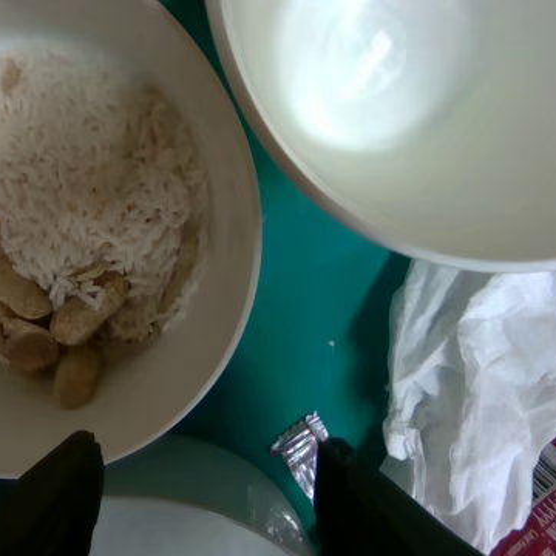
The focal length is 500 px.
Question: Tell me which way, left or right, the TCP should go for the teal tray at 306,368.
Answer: Right.

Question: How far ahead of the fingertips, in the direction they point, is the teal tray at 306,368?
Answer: 0.061 m.

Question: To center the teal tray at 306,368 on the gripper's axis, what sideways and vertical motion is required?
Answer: Right: 0.032 m, then down: 0.024 m.

